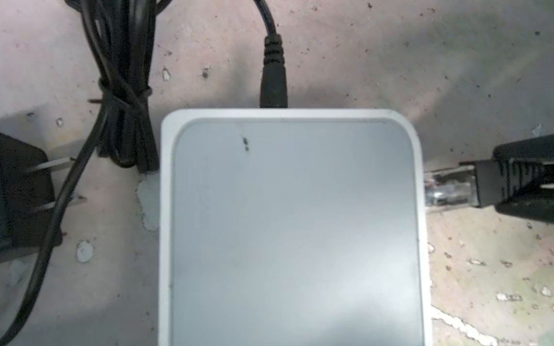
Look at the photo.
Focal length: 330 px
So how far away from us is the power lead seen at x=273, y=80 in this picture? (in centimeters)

approx. 9.7 centimetres

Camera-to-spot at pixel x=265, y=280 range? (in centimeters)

approx. 8.2 centimetres

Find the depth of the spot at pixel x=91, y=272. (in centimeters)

approx. 12.4 centimetres

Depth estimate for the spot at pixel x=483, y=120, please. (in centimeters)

approx. 13.9 centimetres

